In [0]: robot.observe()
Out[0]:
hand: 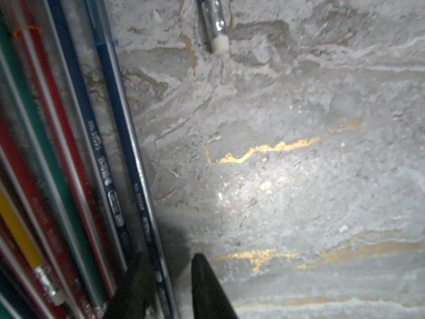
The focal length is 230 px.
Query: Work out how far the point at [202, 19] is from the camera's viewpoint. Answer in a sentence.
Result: The camera sees the point at [202, 19] at a depth of 9cm.
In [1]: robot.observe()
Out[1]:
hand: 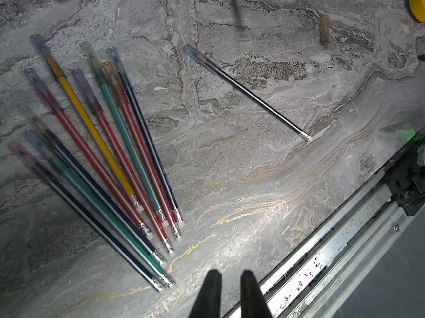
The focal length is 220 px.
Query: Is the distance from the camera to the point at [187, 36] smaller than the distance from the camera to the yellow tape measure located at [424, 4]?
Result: Yep.
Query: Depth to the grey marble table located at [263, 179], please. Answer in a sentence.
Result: Looking through the camera, the grey marble table located at [263, 179] is about 27cm away.
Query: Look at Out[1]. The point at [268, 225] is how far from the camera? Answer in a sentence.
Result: The distance from the camera to the point at [268, 225] is 26cm.
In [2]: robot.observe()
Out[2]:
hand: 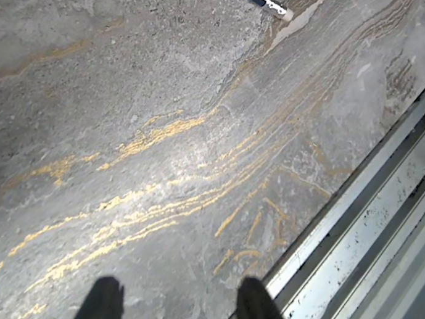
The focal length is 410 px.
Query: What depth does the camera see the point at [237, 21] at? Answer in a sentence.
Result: The picture puts the point at [237, 21] at a depth of 22cm.
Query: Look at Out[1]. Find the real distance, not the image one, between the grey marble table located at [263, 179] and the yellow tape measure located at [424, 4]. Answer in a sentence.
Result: The grey marble table located at [263, 179] and the yellow tape measure located at [424, 4] are 44cm apart.
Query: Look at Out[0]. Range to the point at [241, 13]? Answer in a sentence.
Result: From the lens, the point at [241, 13] is about 9cm away.
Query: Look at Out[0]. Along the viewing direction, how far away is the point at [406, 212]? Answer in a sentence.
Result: Relative to the camera, the point at [406, 212] sits at a depth of 12cm.
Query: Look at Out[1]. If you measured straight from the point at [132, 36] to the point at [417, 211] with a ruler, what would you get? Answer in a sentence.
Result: The point at [132, 36] and the point at [417, 211] are 45cm apart.
